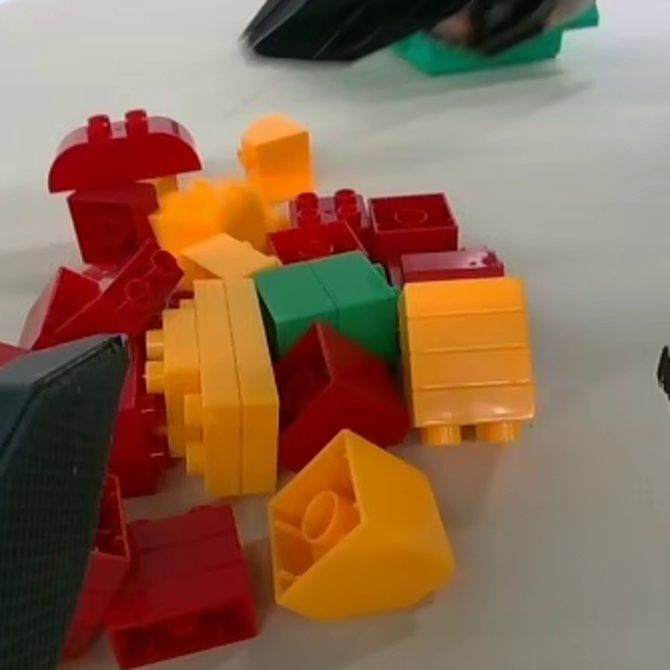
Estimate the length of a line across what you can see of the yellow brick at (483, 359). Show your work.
Actual size: about 3.3 cm
Edge pixels: (404, 365), (531, 356)
Apparent size = sqrt((531 - 404)^2 + (365 - 356)^2) = 127 px
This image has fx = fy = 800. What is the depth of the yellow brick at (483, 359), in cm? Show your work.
Distance = focal length * actual size / apparent size = 800 * 3.3 / 127 = 20.8 cm
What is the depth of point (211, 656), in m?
0.169
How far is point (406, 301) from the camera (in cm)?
21.0
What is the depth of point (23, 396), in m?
0.073
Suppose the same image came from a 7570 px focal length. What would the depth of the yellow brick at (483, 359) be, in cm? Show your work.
Distance = focal length * actual size / apparent size = 7570 * 3.3 / 127 = 196.7 cm
